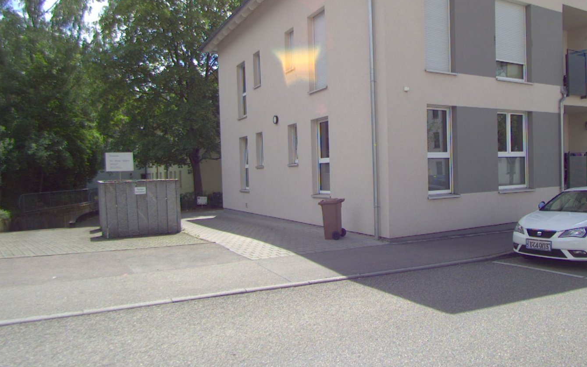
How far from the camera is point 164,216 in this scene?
510 inches

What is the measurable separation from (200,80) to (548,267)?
1979cm

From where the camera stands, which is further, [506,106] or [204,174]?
[204,174]

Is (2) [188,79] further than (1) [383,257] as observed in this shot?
Yes

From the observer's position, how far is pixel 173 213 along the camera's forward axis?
13.1 metres

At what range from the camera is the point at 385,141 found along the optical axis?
31.4 feet

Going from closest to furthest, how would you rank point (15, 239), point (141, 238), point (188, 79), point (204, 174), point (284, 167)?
point (141, 238), point (15, 239), point (284, 167), point (188, 79), point (204, 174)

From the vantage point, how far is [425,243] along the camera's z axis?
362 inches

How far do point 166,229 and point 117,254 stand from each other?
14.2 ft

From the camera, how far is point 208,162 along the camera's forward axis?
102 ft

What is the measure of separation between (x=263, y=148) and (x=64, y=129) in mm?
20898

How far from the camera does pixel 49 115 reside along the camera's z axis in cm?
2717

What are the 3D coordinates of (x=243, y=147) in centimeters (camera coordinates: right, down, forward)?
(-211, -146, 1846)

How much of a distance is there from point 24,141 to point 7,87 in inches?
220

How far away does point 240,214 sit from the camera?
16.4m

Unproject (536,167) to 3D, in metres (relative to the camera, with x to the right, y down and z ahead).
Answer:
(7.08, -0.46, 12.06)

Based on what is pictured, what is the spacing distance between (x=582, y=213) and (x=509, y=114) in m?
7.16

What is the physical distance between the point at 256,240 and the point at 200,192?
55.1 feet

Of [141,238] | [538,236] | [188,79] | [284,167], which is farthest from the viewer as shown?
[188,79]

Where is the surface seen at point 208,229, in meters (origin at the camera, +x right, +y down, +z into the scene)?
(-2.35, 1.23, 12.26)

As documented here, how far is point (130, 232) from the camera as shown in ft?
39.5

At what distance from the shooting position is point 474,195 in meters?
10.9

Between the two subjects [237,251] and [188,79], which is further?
[188,79]
